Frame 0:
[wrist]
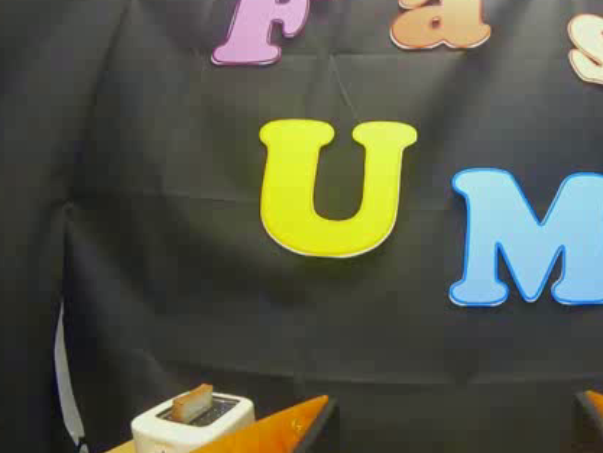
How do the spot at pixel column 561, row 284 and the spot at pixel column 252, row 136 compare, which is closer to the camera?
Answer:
the spot at pixel column 561, row 284
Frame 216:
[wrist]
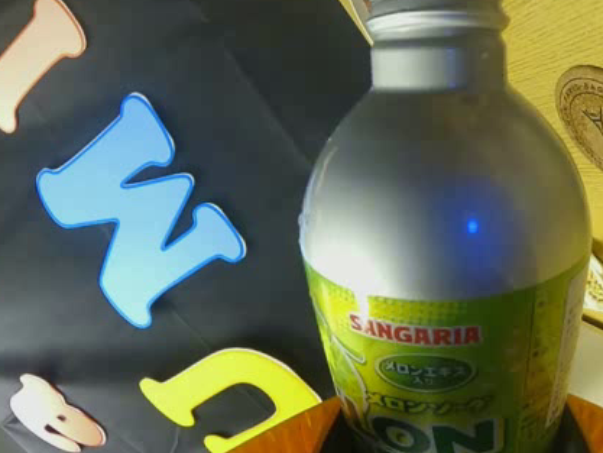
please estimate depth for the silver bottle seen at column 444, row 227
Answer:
7.7 centimetres
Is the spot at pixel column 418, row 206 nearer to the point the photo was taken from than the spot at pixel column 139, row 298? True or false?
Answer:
true
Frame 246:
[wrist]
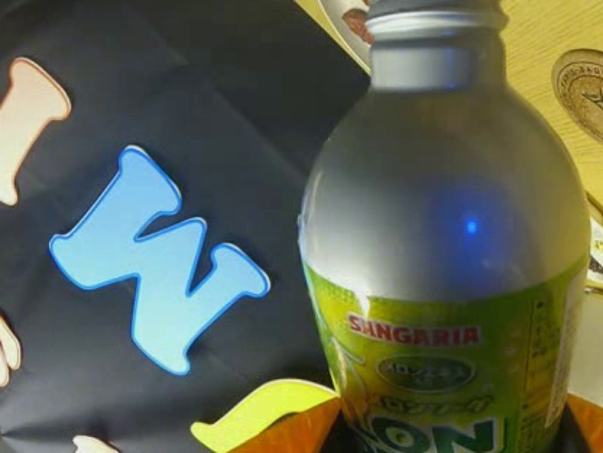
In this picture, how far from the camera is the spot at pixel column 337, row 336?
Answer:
9.9 centimetres
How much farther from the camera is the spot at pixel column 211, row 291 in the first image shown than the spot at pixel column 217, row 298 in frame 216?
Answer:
14.1 centimetres
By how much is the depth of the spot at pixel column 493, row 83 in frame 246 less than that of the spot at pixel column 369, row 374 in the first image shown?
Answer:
74.6 centimetres
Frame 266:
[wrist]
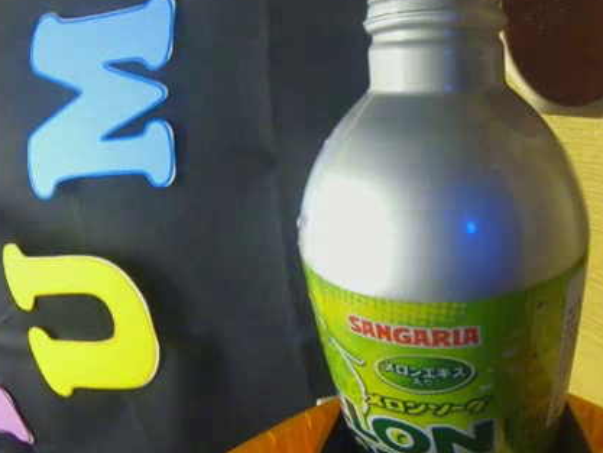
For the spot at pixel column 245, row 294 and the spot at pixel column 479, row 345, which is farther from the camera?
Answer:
the spot at pixel column 245, row 294
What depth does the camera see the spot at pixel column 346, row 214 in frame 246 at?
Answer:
8.7 centimetres
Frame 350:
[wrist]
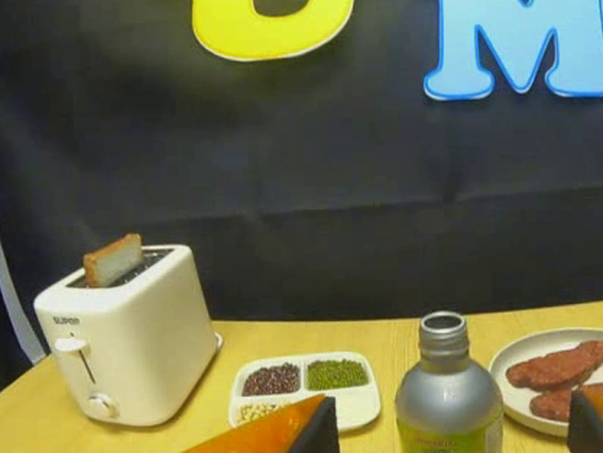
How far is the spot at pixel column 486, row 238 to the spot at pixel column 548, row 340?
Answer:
26.8 centimetres
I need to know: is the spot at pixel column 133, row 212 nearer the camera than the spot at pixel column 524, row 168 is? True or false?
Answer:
false
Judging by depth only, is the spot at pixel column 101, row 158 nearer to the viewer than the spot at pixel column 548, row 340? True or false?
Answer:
false
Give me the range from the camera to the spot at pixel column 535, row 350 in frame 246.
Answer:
8.4 centimetres
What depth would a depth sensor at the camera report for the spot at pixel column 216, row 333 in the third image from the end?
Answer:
78.5 centimetres
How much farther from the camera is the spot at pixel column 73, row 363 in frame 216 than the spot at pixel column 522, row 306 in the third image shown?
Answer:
76.8 centimetres
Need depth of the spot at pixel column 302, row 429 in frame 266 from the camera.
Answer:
12.7 centimetres
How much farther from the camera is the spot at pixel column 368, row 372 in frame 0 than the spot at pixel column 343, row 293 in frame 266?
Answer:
74.1 centimetres
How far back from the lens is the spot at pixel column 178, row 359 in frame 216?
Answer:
81.4 centimetres
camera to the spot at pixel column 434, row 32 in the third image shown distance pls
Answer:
7.9 centimetres
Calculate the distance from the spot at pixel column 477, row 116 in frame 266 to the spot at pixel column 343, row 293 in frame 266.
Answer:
4.6 centimetres
